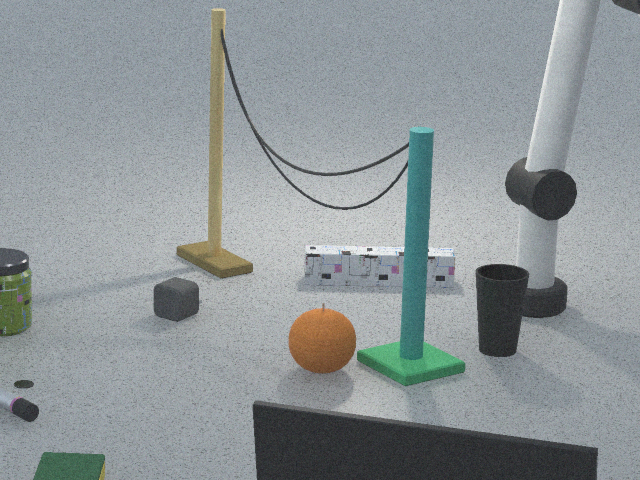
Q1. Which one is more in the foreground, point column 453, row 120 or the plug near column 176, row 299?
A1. The plug near column 176, row 299

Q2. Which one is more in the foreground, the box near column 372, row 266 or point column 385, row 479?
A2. Point column 385, row 479

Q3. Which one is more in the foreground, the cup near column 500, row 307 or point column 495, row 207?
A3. The cup near column 500, row 307

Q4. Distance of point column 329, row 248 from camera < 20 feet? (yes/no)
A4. Yes

